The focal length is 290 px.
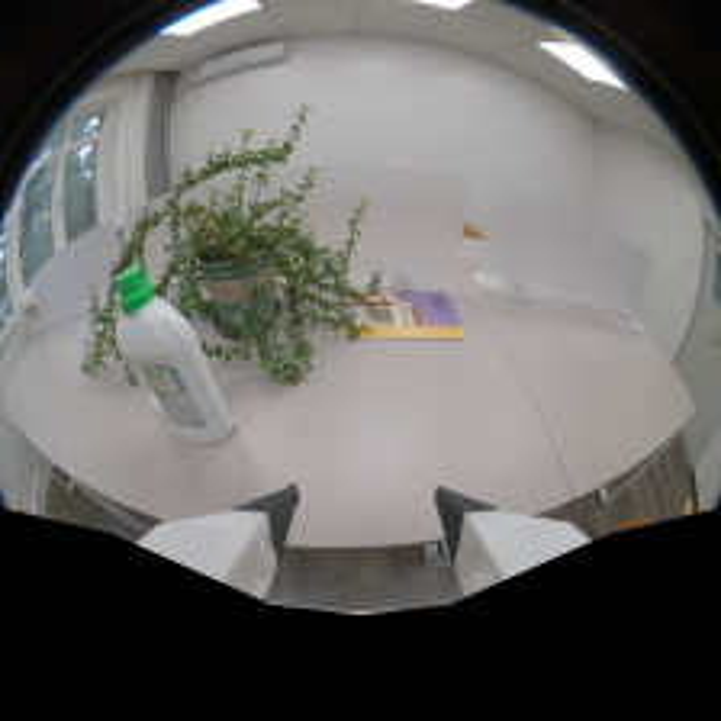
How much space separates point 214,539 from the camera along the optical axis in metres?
0.07

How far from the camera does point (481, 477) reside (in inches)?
12.81

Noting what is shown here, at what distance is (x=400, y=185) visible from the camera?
1.673ft

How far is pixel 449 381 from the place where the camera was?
0.46 meters

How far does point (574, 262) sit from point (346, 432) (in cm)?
85.9

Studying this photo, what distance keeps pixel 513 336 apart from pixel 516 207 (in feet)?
1.17

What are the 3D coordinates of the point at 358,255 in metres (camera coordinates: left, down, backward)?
(0.004, -0.245, -0.615)

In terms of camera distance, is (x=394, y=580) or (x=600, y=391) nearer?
(x=600, y=391)

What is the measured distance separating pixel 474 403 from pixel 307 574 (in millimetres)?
860

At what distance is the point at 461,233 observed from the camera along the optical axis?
58.5 centimetres

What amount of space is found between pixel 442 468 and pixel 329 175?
0.57 meters

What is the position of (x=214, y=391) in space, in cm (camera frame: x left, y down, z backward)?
(17.9, 3.5, -31.0)

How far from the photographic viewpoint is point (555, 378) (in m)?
0.47

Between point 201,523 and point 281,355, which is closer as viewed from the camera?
point 201,523

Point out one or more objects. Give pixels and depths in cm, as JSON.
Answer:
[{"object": "white detergent bottle", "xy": [172, 365], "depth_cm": 25.2}, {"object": "leafy potted plant", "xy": [243, 265], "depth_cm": 41.3}, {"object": "white table", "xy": [420, 436], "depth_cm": 37.7}, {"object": "colourful booklet", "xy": [413, 310], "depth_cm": 61.2}]

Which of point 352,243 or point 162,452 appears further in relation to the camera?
point 352,243

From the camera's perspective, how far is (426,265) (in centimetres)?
63.7

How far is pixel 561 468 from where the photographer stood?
32.3 cm
